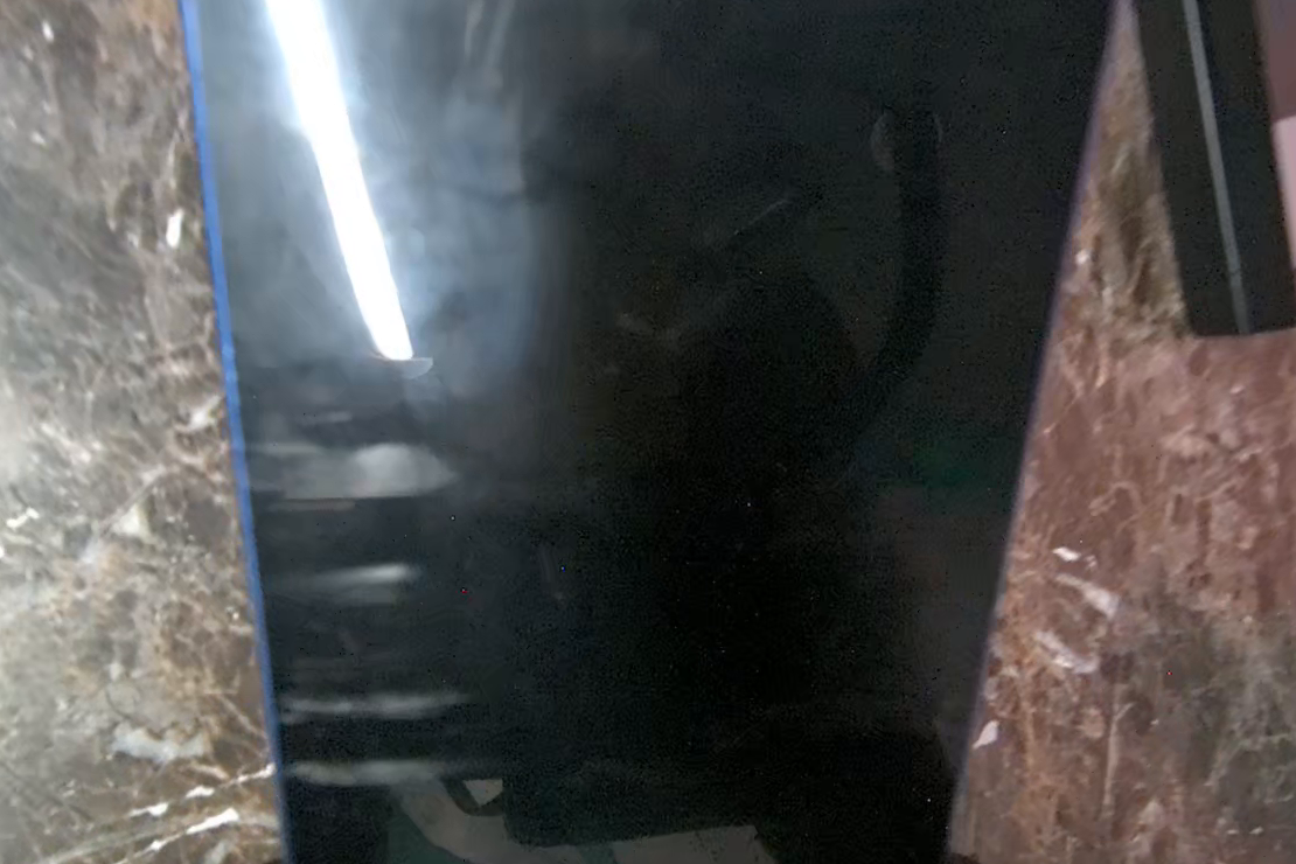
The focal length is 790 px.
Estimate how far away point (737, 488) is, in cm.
7.0
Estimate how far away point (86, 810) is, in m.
0.139
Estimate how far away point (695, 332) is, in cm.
6.6
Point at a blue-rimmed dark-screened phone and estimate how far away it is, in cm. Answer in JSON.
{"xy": [649, 30], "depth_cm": 5.8}
